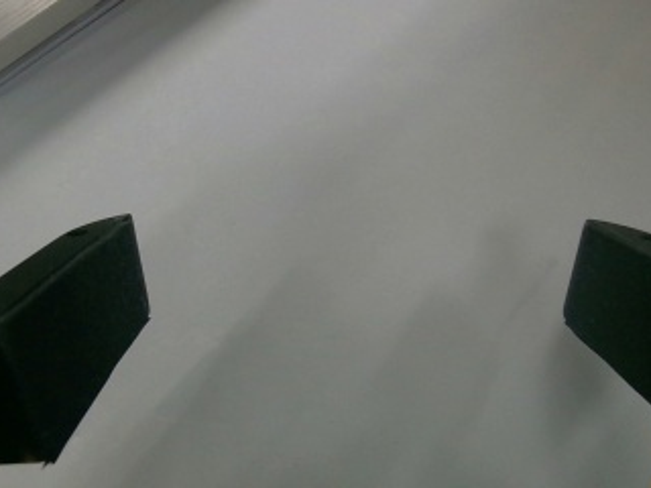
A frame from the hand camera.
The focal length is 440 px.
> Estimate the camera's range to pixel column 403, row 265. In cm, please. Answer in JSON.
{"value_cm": 12.8}
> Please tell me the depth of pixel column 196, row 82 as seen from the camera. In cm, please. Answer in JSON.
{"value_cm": 17.0}
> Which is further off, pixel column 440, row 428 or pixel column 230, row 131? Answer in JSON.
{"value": "pixel column 230, row 131"}
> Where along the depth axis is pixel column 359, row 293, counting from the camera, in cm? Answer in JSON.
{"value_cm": 12.6}
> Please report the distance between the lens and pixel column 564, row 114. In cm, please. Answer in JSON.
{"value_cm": 14.4}
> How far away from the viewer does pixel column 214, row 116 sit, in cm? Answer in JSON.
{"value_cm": 16.1}
